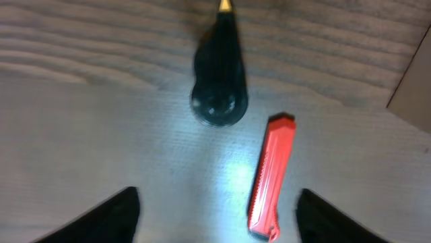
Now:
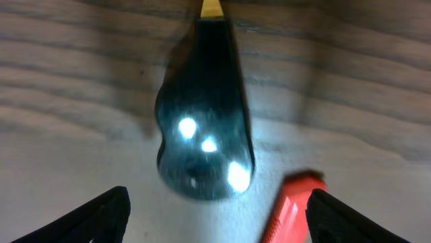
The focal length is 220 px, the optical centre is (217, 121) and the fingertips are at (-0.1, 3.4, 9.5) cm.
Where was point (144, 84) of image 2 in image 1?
[185, 51]
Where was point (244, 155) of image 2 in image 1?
[242, 93]
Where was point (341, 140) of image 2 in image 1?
[302, 90]
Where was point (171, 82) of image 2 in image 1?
[201, 48]
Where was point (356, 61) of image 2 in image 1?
[302, 38]
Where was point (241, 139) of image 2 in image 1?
[240, 81]
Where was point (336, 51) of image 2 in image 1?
[290, 33]
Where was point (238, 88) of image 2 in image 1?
[238, 53]
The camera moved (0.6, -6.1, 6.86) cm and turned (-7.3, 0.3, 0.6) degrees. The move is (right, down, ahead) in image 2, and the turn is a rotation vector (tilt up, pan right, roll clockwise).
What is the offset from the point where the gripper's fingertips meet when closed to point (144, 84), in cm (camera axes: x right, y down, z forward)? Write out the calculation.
Same point in image 1: (185, 51)
Lens distortion: small
Without the rotation = (185, 51) rotated by (7.3, -0.3, -0.6) degrees = (181, 19)
Parallax in y = 19 - 84 = -65 px
Pixels from centre = 19 - 121 = -102 px
Depth = (focal length × move down - pixels from centre × move ahead) / parallax = (220 × (-6.1) - (-102) × 6.86) / (-65) = (-1342 - (-699.72)) / (-65) = -642.28 / (-65) = 9.9 cm
Right of the camera = (x - centre x) × depth / focal length = (144 - 217) × 9.9 / 220 = -3.3 cm
Down from the camera = (y - centre y) × depth / focal length = (84 - 121) × 9.9 / 220 = -1.7 cm
From the fingertips = (right, down, depth) - fingertips = (-3.3, -1.7, 9.9) - (-0.1, 3.4, 9.5) = (-3.2, -5.1, 0.4) cm
Between the fingers? no
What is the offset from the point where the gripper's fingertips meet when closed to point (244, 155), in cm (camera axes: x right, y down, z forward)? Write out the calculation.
Same point in image 1: (242, 93)
Lens distortion: small
Without the rotation = (242, 93) rotated by (7.3, -0.3, -0.6) degrees = (241, 64)
Parallax in y = 64 - 155 = -91 px
Pixels from centre = 64 - 121 = -57 px
Depth = (focal length × move down - pixels from centre × move ahead) / parallax = (220 × (-6.1) - (-57) × 6.86) / (-91) = (-1342 - (-391.02)) / (-91) = -950.98 / (-91) = 10.5 cm
Right of the camera = (x - centre x) × depth / focal length = (244 - 217) × 10.5 / 220 = 1.3 cm
Down from the camera = (y - centre y) × depth / focal length = (155 - 121) × 10.5 / 220 = 1.6 cm
From the fingertips = (right, down, depth) - fingertips = (1.3, 1.6, 10.5) - (-0.1, 3.4, 9.5) = (1.4, -1.8, 1.0) cm
Between the fingers? no
